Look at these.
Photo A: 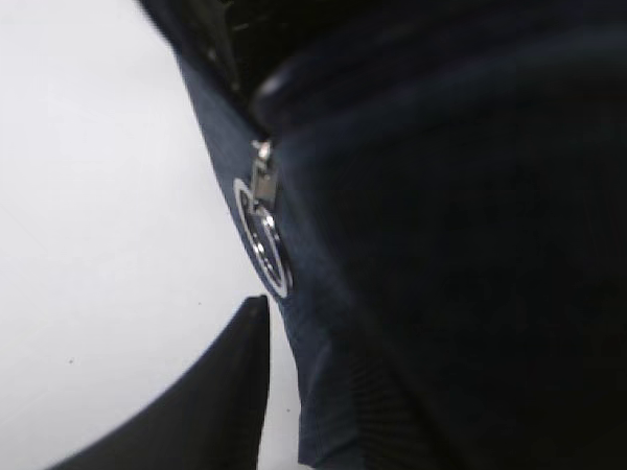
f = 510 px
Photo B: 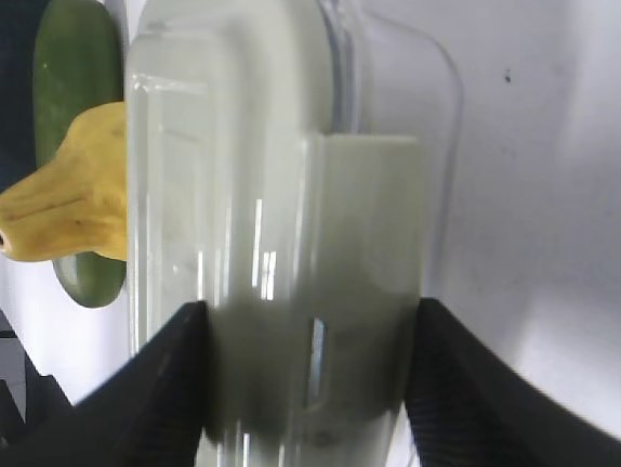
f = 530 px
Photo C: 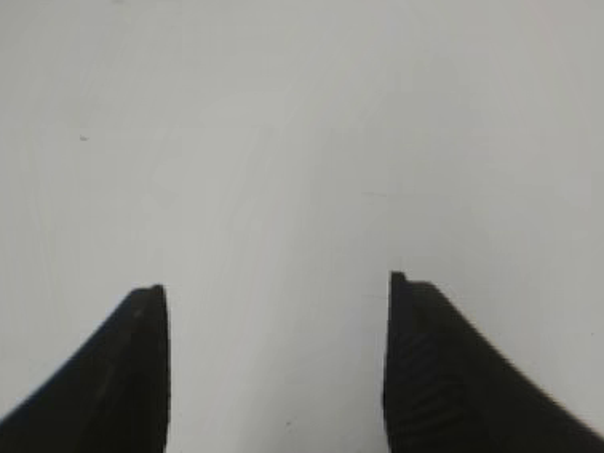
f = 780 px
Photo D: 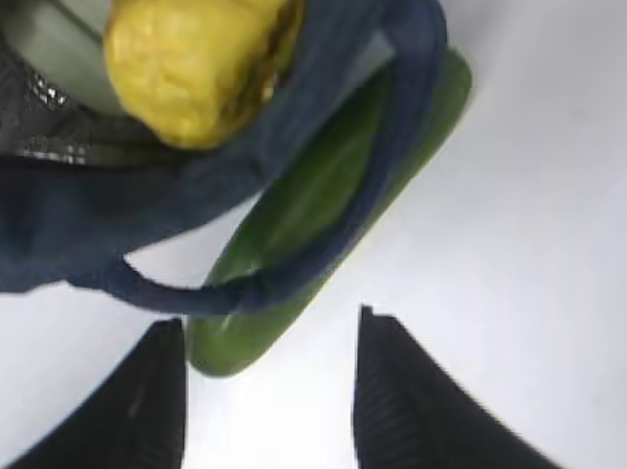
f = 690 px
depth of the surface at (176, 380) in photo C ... 13.8 inches.
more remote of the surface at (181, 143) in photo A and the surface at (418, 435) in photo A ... The surface at (181, 143) in photo A.
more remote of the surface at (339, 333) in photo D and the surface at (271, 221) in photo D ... The surface at (339, 333) in photo D.
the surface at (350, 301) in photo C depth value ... 14.7 inches.
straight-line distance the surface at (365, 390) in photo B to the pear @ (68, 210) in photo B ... 5.7 inches.
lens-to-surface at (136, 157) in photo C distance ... 16.1 inches.
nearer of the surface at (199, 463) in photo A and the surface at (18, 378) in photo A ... The surface at (199, 463) in photo A.
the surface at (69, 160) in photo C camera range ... 16.0 inches.
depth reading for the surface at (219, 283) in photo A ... 7.4 inches.
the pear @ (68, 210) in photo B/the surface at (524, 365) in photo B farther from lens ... The pear @ (68, 210) in photo B.
